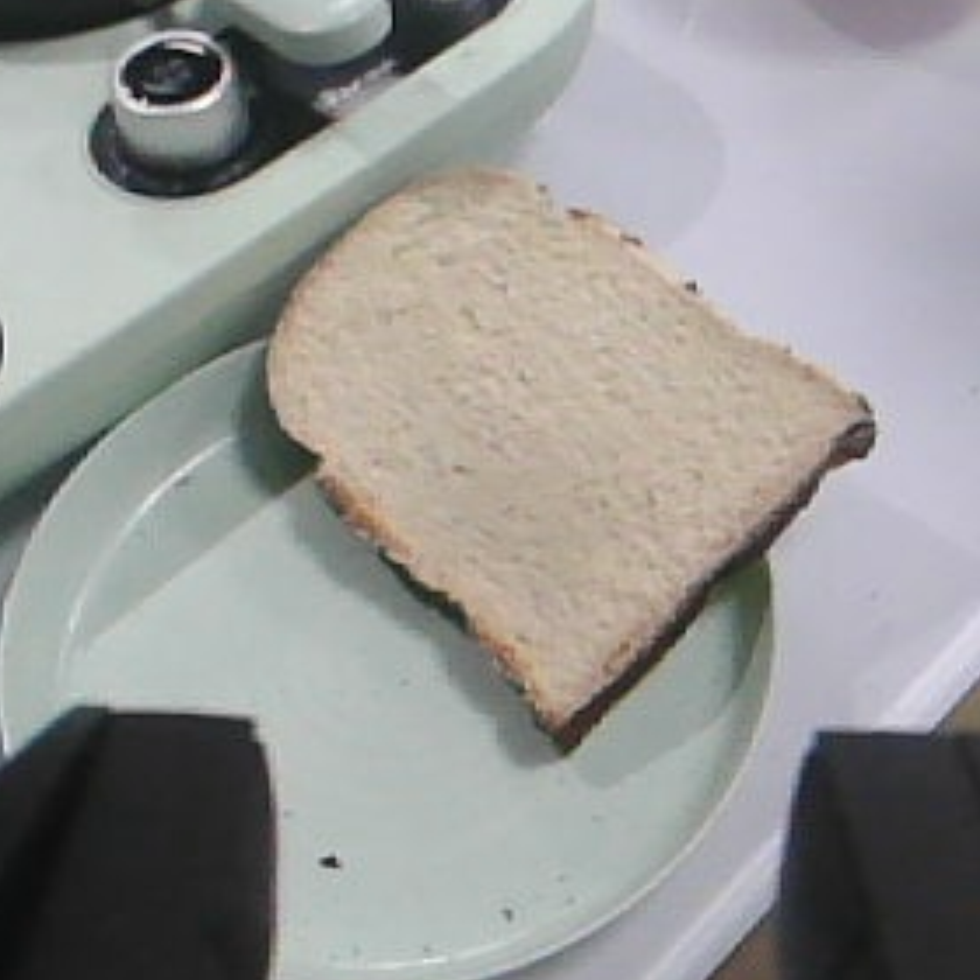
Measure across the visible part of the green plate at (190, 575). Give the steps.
Real size ≈ 17.7 cm
Edge pixels: (21, 560), (689, 849)
Apparent size = √((689 - 21)² + (849 - 560)²) = 728 px
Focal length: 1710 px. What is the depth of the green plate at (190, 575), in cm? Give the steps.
Depth = focal length × real size / apparent size = 1710 × 17.7 / 728 = 41.6 cm
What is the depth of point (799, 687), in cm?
42.0
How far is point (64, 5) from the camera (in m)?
0.47
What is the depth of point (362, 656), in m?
0.43
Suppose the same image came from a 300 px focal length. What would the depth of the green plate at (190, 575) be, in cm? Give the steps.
Depth = focal length × real size / apparent size = 300 × 17.7 / 728 = 7.3 cm
